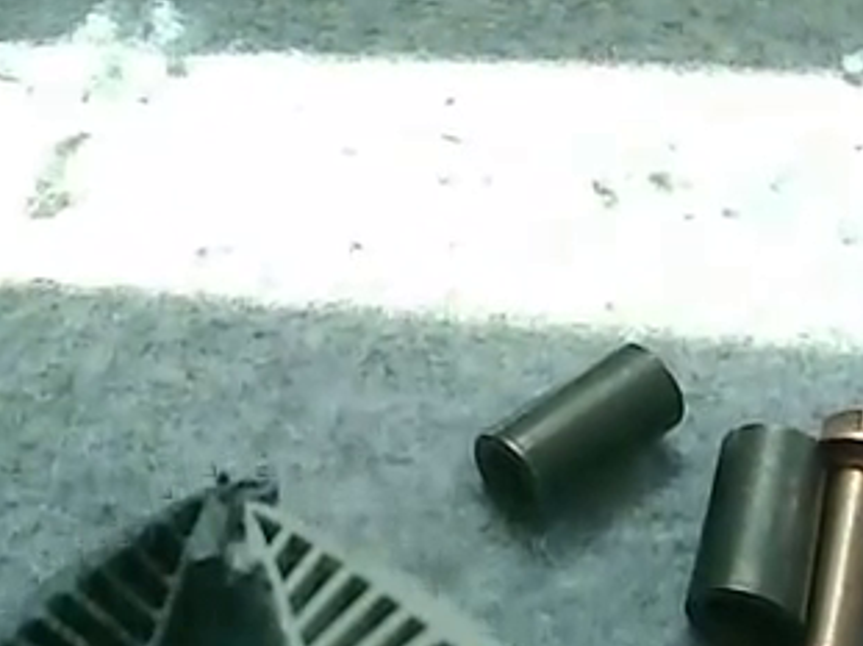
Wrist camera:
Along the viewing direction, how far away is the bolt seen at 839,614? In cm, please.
19.7 centimetres

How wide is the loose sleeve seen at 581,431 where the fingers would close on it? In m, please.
0.016 metres

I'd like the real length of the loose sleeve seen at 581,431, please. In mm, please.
37 millimetres

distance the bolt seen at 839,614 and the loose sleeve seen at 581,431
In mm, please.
48 millimetres

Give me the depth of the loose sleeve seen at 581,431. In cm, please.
21.3 centimetres

